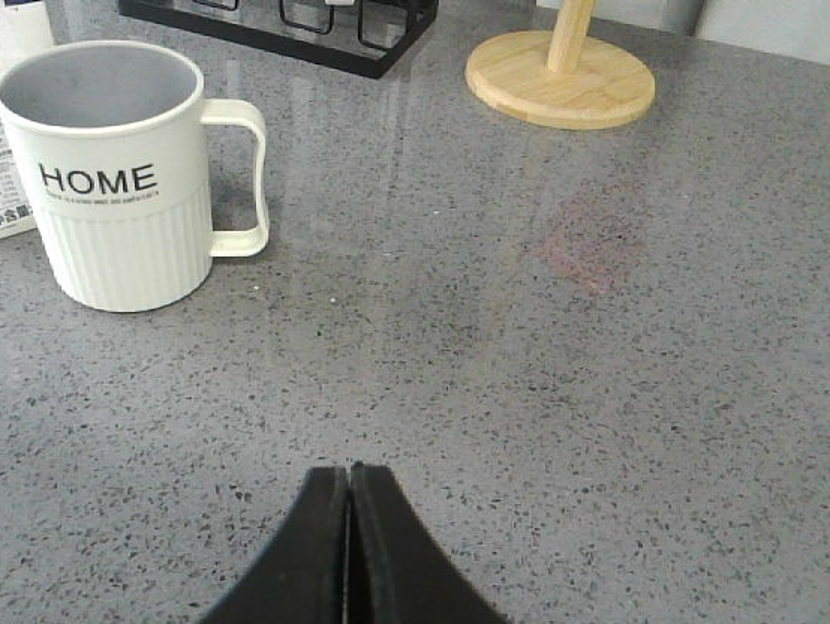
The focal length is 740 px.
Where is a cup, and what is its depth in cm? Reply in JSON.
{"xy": [135, 101], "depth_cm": 34.9}
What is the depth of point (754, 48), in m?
0.589
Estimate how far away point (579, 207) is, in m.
0.425
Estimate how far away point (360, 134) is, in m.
0.471
